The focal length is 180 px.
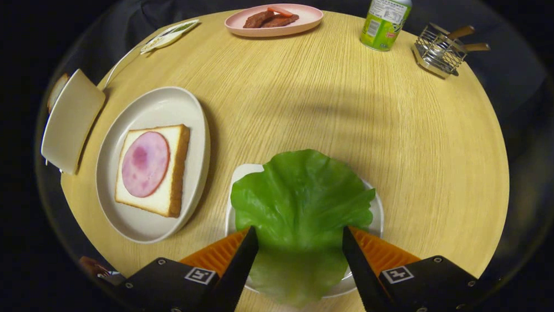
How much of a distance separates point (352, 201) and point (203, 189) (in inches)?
5.31

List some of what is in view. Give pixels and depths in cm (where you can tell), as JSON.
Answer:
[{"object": "oval white plate", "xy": [130, 219]}, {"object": "wire rack", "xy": [437, 51]}, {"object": "small white tray", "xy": [376, 217], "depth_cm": 13.3}, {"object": "cream-coloured toaster", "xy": [71, 121]}, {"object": "green bottle", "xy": [386, 17]}, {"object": "pale wooden desk", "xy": [356, 129], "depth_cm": 17.7}]

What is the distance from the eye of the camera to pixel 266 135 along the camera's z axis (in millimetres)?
185

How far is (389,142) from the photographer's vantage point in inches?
6.60

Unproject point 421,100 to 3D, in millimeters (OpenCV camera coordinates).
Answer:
(198, -92, 183)

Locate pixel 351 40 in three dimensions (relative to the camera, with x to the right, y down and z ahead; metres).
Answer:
(0.124, -0.240, 0.241)

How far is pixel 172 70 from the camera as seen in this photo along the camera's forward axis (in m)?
0.259

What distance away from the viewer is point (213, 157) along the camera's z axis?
0.184m

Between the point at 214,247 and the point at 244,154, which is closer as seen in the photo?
the point at 214,247

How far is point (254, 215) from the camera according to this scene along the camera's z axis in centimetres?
13.9

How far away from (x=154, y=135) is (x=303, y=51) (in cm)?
24.3

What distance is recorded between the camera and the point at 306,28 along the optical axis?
234 millimetres

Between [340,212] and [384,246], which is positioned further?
[340,212]

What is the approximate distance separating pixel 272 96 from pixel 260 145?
0.235 ft

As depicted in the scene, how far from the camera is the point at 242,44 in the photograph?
10.14 inches

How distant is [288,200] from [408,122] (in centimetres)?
17.6

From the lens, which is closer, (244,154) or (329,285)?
(329,285)

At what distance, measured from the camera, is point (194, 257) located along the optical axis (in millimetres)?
91
